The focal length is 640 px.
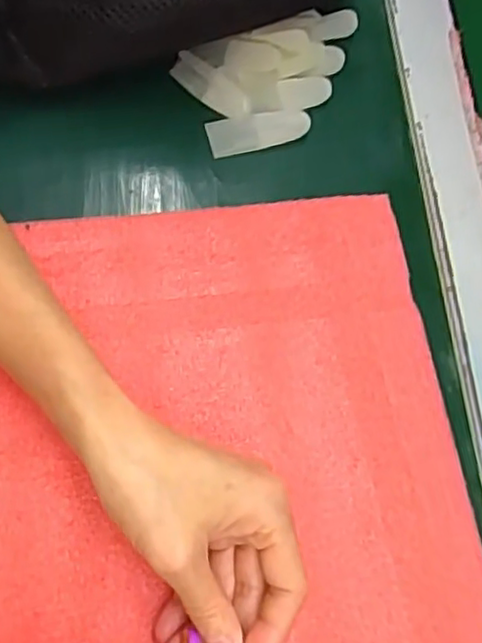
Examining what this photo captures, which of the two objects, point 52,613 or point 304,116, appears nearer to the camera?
point 52,613

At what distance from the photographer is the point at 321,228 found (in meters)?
0.370

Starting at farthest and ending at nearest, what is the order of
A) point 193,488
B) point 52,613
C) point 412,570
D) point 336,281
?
point 336,281
point 412,570
point 52,613
point 193,488

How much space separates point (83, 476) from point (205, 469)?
0.258 feet

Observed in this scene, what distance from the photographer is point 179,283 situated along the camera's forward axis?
0.344 meters

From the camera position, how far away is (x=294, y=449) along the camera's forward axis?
324 millimetres

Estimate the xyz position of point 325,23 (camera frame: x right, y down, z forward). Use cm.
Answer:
(4.8, -18.1, 42.2)

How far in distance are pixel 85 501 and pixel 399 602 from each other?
0.152 metres

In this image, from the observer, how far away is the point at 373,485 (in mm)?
323

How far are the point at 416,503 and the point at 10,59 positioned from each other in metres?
0.322

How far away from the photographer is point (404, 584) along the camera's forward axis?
12.19 inches

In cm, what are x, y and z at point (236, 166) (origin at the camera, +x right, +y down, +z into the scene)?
(-0.5, -9.0, 38.9)

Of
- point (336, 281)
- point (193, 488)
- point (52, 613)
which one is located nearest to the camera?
point (193, 488)

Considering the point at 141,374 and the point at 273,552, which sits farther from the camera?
the point at 141,374

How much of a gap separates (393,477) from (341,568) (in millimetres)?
51

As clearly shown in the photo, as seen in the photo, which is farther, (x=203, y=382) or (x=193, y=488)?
(x=203, y=382)

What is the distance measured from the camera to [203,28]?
14.47 inches

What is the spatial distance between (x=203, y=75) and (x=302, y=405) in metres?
0.209

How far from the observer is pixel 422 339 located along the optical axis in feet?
1.175

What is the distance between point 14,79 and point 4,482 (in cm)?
23.5

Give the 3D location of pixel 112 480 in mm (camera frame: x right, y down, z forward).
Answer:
(-50, 62, 242)

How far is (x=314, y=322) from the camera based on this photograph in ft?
1.147

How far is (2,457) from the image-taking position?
0.959 feet
